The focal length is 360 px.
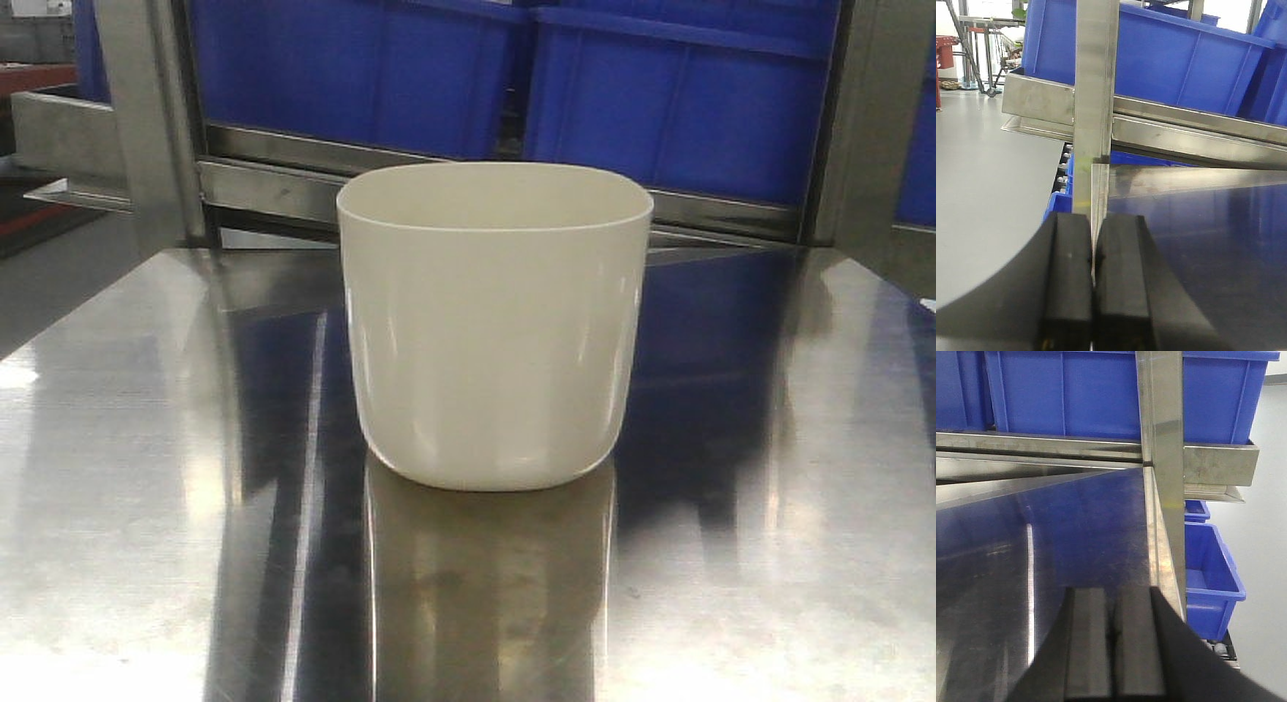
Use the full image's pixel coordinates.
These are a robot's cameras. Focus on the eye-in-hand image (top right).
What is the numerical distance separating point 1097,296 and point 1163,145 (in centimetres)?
53.1

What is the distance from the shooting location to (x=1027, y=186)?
2091mm

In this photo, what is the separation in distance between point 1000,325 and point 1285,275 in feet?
1.107

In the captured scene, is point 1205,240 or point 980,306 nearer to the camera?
point 980,306

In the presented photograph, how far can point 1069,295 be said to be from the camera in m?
0.082

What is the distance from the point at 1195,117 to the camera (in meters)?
0.625

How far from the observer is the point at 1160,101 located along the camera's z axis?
0.716 meters

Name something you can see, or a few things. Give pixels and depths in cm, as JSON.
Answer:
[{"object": "stainless-steel upright post", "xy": [1095, 88], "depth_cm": 54.7}, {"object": "sloped steel rack rail", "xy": [1210, 134], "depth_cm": 61.3}]

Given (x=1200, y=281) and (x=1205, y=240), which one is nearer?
(x=1200, y=281)

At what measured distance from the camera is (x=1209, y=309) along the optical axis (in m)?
0.290

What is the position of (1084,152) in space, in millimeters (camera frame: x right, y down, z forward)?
(-43, -36, 585)

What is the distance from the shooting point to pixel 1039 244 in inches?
3.84

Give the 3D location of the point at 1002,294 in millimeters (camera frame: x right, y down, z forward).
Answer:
(-22, 24, 74)

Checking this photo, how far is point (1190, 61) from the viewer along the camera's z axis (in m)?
0.687

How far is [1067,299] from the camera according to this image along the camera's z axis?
0.263 feet

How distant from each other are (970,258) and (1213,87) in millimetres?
1177

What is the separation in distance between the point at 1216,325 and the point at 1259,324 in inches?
1.35
